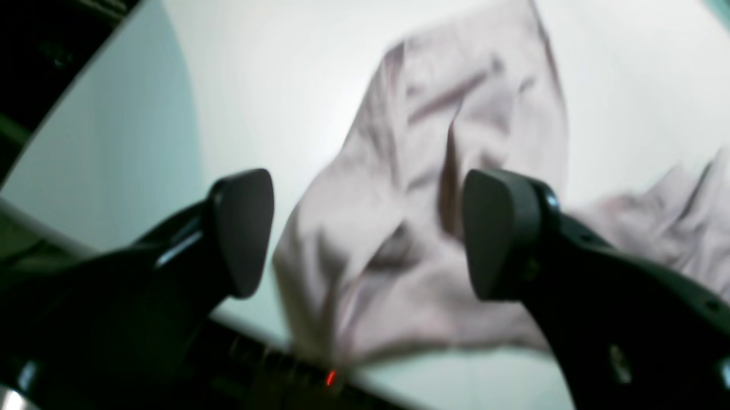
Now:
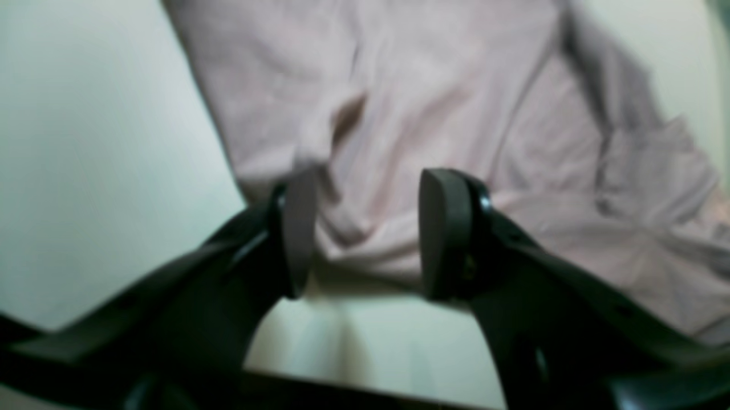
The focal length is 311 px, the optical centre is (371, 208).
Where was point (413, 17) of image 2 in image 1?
[564, 144]
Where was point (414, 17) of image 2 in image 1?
[565, 144]
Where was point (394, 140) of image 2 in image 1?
hidden
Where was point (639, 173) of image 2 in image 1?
out of view
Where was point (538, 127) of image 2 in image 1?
[669, 235]
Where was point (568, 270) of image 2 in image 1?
on the gripper
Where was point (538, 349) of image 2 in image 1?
on the gripper
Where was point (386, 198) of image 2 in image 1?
hidden
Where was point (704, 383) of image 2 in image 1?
on the gripper
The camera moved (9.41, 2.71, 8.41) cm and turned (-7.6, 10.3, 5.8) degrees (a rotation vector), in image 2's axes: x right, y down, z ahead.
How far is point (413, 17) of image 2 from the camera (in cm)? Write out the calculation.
Same point in image 1: (564, 144)
Lens distortion: small
Without the rotation = (564, 144) rotated by (7.6, -10.3, -5.8) degrees = (491, 91)
Shift in x = 491 - 413 = 78 px
Pixels from centre = 491 - 371 = 120 px
Depth = (focal length * move right - pixels from centre * move ahead) / shift = (311 * 9.41 - 120 * 8.41) / 78 = (2926.51 - 1009.2) / 78 = 1917.31 / 78 = 24.6 cm
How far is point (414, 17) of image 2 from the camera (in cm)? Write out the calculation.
Same point in image 1: (565, 144)
Lens distortion: small
Without the rotation = (565, 144) rotated by (7.6, -10.3, -5.8) degrees = (491, 91)
Shift in x = 491 - 414 = 77 px
Pixels from centre = 491 - 371 = 120 px
Depth = (focal length * move right - pixels from centre * move ahead) / shift = (311 * 9.41 - 120 * 8.41) / 77 = (2926.51 - 1009.2) / 77 = 1917.31 / 77 = 24.9 cm
